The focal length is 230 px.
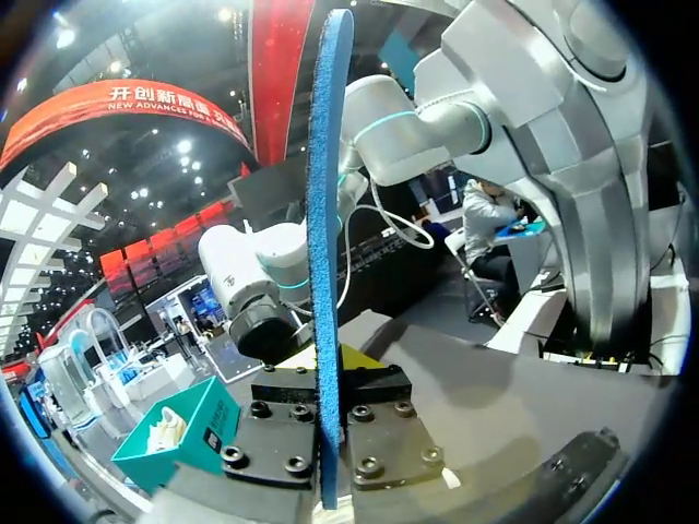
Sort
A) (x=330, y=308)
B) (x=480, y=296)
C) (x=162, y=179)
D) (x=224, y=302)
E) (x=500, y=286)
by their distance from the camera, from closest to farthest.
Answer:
(x=330, y=308), (x=224, y=302), (x=500, y=286), (x=480, y=296), (x=162, y=179)

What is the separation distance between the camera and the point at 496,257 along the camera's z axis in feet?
3.904

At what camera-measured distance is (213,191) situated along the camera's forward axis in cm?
533.3

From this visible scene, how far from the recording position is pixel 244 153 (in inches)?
186.89

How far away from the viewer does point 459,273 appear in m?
2.628

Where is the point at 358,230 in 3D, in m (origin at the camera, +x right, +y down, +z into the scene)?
(0.197, -0.355, 2.672)

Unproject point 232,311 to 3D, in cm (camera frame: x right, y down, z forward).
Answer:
(-15.8, 7.2, 30.2)

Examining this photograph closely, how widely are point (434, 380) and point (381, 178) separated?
388 millimetres

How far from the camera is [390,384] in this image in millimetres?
74

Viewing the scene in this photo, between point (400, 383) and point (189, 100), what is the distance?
4749mm

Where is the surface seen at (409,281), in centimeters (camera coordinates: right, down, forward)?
(78.9, 23.1, 263.6)

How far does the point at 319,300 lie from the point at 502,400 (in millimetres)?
368

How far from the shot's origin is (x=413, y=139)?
295 mm

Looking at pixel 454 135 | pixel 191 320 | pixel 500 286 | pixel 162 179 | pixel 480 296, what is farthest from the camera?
pixel 191 320

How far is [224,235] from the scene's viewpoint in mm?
376

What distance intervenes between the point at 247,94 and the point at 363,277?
4188 mm

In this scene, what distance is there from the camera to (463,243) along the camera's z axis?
1565mm

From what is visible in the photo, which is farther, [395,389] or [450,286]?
[450,286]

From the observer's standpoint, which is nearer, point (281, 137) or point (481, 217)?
point (481, 217)

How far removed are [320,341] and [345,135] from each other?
36.2 cm

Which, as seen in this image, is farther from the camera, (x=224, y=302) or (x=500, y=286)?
(x=500, y=286)

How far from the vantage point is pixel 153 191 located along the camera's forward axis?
4.030 metres

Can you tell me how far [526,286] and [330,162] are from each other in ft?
4.197
